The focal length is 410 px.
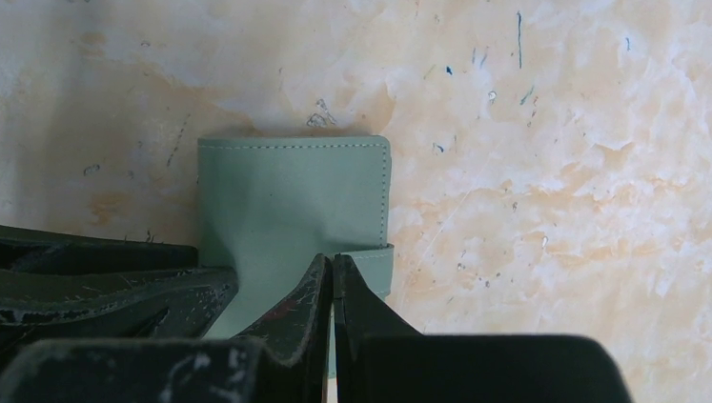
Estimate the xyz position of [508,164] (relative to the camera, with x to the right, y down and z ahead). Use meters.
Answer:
(0.075, -0.018, 0.205)

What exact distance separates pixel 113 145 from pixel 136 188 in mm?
17

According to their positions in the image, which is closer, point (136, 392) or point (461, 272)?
point (136, 392)

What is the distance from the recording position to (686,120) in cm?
23.8

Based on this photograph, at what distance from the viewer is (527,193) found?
0.696 ft

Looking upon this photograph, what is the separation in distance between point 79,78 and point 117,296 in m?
0.089

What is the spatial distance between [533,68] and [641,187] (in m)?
0.105

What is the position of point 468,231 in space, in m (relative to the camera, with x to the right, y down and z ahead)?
(0.056, 0.015, 0.205)

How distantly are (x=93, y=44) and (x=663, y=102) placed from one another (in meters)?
0.276

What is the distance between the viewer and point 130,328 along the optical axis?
0.334 ft

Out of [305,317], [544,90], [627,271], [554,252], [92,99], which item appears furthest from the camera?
[627,271]

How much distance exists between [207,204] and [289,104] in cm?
5.1

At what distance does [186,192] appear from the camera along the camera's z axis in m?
0.159

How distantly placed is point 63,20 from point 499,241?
0.206 metres

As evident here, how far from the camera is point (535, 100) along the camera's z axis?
0.202 meters

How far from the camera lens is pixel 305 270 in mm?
164

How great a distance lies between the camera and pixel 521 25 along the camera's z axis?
0.191 m

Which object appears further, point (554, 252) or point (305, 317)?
point (554, 252)

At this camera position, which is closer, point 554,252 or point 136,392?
point 136,392

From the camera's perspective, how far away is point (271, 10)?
15.5 centimetres

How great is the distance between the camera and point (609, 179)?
22.8 centimetres

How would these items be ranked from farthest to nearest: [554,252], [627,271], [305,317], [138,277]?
[627,271] → [554,252] → [138,277] → [305,317]

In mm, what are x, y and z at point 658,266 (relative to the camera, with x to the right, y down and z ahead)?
(187, 40, 256)
